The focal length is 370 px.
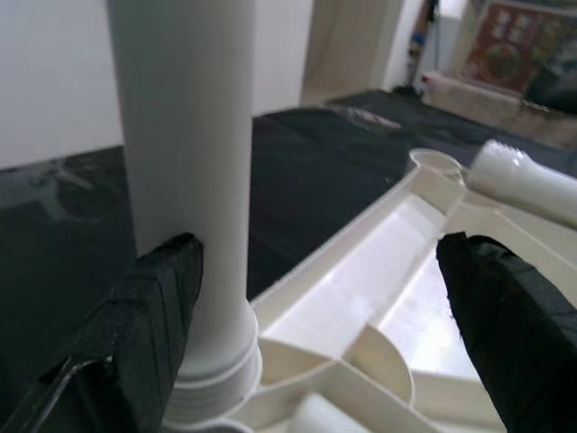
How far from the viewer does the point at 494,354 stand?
0.253 ft

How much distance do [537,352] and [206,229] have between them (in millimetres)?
82

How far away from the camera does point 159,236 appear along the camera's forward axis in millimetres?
104

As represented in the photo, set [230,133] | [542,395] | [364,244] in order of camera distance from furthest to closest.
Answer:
1. [364,244]
2. [230,133]
3. [542,395]

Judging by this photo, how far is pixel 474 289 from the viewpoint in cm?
8.3

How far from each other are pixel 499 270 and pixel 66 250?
0.932 ft

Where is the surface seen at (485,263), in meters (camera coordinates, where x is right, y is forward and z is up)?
(0.044, 0.081, -0.012)

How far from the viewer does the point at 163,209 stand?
10.1cm

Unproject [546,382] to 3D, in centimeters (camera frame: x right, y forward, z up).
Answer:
(4.6, 6.4, -3.0)

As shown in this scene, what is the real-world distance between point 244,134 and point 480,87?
102.4cm

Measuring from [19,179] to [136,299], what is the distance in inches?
14.24

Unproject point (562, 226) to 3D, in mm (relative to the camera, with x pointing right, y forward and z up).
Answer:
(221, 291, -12)

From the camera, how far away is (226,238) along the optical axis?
11.0cm

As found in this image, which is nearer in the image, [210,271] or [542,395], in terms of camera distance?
[542,395]

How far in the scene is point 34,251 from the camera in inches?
10.43

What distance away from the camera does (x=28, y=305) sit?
22.4 centimetres

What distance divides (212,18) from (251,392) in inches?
5.21

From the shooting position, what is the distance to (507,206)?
31.0 centimetres

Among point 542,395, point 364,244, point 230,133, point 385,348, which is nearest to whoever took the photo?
point 542,395

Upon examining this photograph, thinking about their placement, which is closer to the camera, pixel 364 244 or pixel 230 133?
pixel 230 133

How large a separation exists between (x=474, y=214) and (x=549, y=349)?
27.1cm

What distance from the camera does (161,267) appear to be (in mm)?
79
